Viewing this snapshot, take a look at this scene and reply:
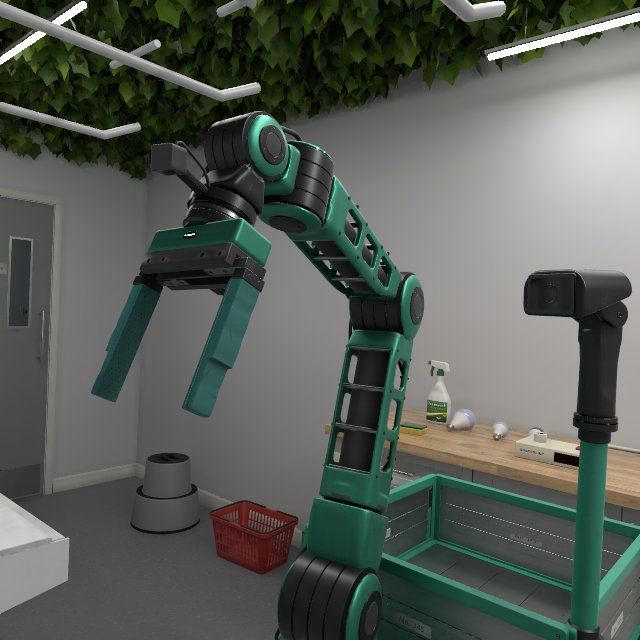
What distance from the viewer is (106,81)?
2.910 m

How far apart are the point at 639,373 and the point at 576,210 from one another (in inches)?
26.82

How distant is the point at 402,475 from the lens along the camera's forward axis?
2117 mm

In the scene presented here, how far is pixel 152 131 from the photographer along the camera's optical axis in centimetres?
374.6

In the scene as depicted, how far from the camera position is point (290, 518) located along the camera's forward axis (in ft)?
10.120

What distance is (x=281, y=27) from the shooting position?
225.8 centimetres

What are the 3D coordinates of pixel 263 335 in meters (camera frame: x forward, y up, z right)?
(3.472, -0.096, -0.349)

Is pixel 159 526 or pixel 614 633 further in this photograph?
pixel 159 526

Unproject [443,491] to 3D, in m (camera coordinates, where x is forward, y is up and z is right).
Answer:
(1.326, -0.405, 0.291)

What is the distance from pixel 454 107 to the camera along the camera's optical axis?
2.632 metres

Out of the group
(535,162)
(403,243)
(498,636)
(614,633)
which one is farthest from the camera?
(403,243)

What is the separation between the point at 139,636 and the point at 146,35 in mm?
2549

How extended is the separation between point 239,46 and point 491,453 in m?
2.055

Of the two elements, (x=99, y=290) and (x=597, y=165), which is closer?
(x=597, y=165)

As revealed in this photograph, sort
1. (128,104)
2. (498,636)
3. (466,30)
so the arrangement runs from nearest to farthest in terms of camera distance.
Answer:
(498,636), (466,30), (128,104)

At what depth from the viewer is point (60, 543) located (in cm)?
39.5

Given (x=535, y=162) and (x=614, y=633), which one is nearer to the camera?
(x=614, y=633)

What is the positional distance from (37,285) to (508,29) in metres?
3.209

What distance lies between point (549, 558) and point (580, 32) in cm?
168.3

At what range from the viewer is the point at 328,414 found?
3.115 metres

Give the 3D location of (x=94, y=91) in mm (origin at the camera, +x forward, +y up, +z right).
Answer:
(2997, 1218, -1202)

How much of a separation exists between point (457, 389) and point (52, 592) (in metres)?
2.108

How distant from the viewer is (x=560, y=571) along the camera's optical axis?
1.149 meters
